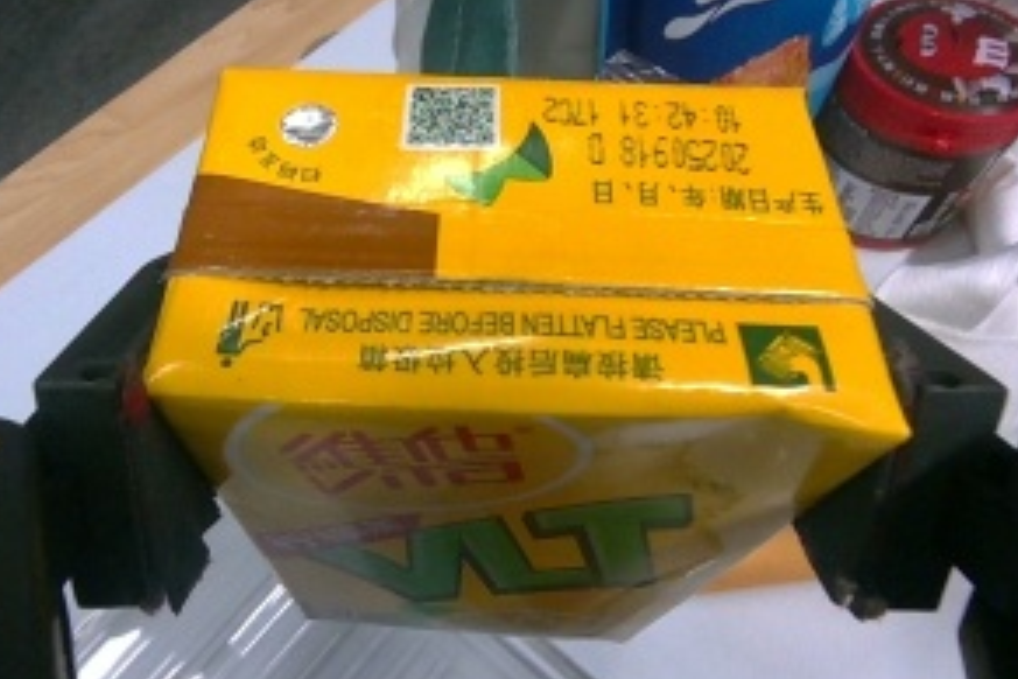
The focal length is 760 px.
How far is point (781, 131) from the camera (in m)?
0.082
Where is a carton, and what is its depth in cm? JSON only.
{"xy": [519, 372], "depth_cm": 6.9}
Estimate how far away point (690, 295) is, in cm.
7.2
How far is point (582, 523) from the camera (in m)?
0.089
